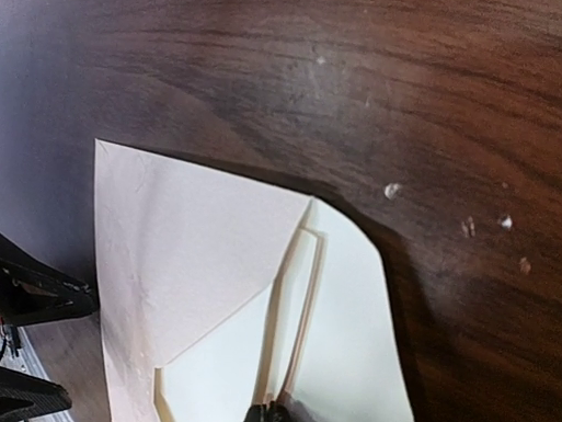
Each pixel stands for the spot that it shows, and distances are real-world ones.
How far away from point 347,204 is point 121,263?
10.1cm

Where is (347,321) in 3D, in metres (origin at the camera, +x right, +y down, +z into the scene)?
(0.014, 0.023, 0.074)

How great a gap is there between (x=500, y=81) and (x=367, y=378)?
0.062 metres

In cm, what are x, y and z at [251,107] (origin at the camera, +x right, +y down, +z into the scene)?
(-0.7, -2.4, 8.6)

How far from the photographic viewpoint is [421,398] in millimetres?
65

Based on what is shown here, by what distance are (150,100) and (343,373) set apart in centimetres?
9.8

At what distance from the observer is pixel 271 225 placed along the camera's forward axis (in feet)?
0.277

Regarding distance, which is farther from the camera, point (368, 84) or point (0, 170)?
point (0, 170)

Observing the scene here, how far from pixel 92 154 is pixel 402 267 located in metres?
0.136

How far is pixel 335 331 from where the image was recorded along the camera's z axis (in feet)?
0.248

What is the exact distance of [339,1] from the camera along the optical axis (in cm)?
6.8

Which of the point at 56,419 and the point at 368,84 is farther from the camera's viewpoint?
the point at 56,419

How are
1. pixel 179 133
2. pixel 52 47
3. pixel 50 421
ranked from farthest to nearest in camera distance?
pixel 50 421
pixel 52 47
pixel 179 133

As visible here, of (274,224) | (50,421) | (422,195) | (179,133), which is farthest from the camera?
(50,421)

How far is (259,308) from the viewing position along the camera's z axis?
0.292 ft

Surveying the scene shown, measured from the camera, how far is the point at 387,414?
68 mm

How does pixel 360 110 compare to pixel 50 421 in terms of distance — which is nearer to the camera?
pixel 360 110

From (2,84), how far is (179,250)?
355 mm

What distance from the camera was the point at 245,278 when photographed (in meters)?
0.091

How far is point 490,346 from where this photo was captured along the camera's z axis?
0.056m

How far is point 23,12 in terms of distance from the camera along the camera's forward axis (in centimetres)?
23.9

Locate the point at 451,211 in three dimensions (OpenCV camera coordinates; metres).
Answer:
(0.030, 0.000, 0.060)

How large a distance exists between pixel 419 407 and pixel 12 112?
0.358 m
